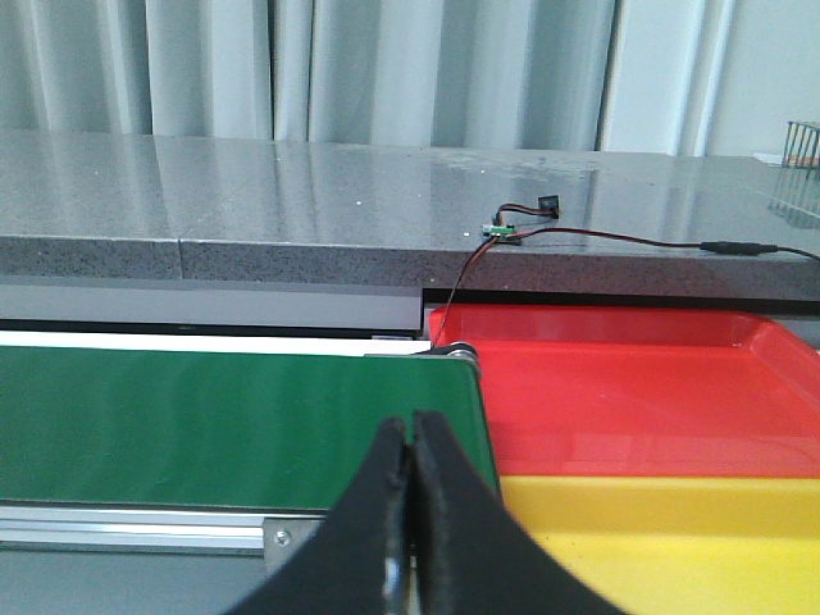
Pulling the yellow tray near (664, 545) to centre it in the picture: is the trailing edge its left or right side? right
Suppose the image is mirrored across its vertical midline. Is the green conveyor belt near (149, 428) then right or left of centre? right
